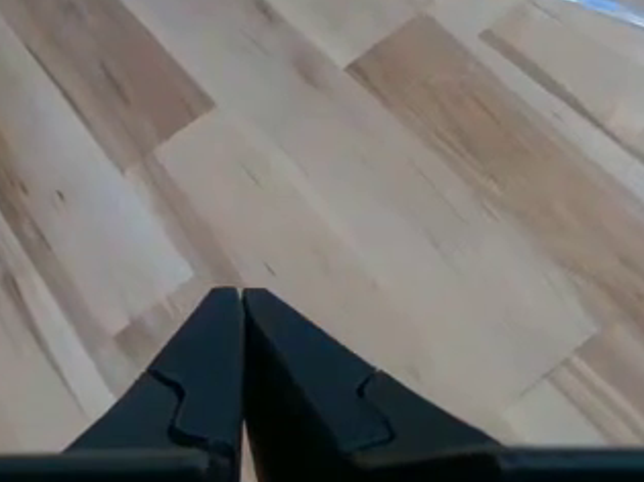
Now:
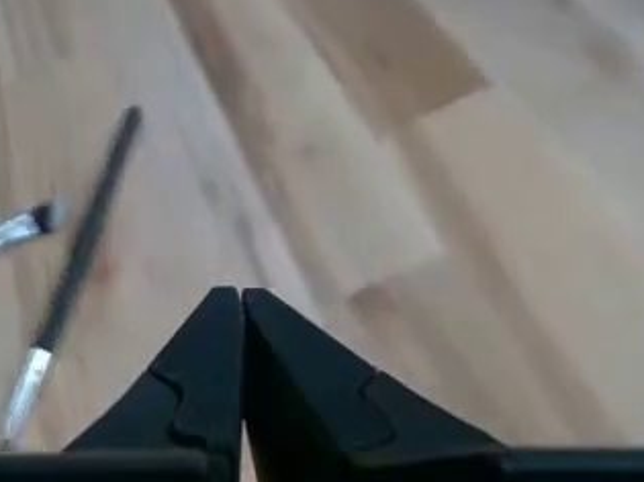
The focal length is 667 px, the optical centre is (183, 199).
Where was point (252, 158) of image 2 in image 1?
[10, 210]
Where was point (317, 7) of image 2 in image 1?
[53, 41]
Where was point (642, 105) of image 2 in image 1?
[336, 110]
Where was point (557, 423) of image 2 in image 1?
hidden
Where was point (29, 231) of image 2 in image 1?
out of view
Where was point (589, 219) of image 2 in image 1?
[304, 224]
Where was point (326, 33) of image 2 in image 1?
[64, 69]
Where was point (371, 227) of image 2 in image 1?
[126, 264]
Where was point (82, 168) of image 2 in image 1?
out of view
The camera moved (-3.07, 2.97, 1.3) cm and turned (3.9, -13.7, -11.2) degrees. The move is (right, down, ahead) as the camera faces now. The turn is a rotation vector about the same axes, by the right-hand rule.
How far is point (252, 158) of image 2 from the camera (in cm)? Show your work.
Match in image 1: (10, 210)
Lens distortion: small
With the camera's turn undone = (10, 210) rotated by (-3.9, 13.7, 11.2) degrees = (169, 237)
Disparity in x = 169 − 252 = -83 px
Pixels from centre = 169 − 183 = -14 px
Depth = (focal length × move right − pixels from centre × move ahead) ÷ disparity = (667 × (-3.07) − (-14) × 1.3) ÷ (-83) = (-2047.69 − (-18.2)) ÷ (-83) = -2029.49 ÷ (-83) = 24.5 cm
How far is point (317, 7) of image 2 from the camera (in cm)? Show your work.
Match in image 1: (53, 41)
Lens distortion: small
With the camera's turn undone = (53, 41) rotated by (-3.9, 13.7, 11.2) degrees = (242, 84)
Disparity in y = 84 − 7 = 77 px
Pixels from centre = 84 − 199 = -115 px
Depth = (focal length × move down − pixels from centre × move ahead) ÷ disparity = (667 × 2.97 − (-115) × 1.3) ÷ 77 = (1980.99 − (-149.5)) ÷ 77 = 2130.49 ÷ 77 = 27.7 cm
